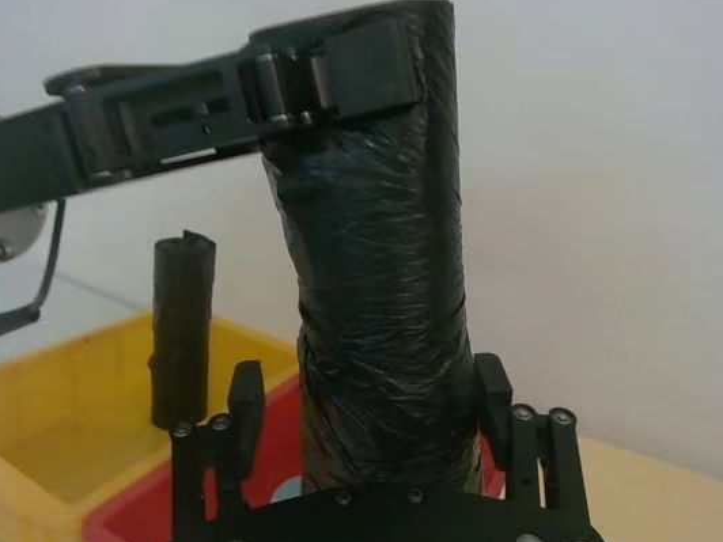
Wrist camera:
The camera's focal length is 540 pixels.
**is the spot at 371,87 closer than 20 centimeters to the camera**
yes

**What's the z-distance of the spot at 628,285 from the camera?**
about 40.7 centimeters

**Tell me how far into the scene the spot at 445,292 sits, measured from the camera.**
about 13.0 centimeters

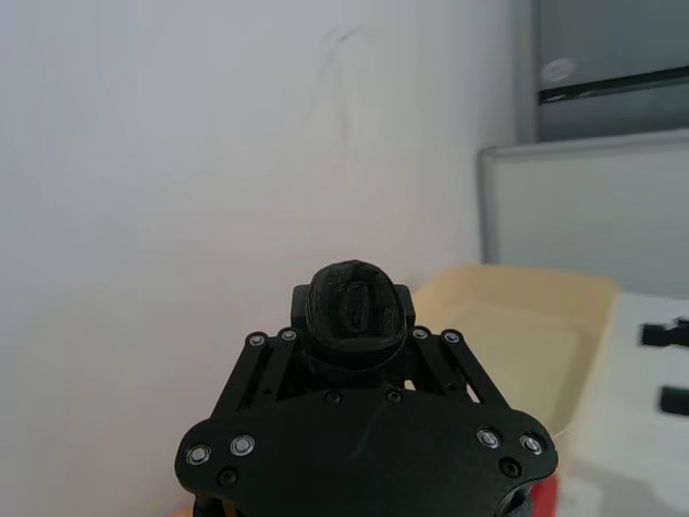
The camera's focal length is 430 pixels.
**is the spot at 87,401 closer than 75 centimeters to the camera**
yes

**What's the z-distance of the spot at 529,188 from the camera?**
about 90.8 centimeters

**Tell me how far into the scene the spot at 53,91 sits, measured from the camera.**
about 29.2 centimeters

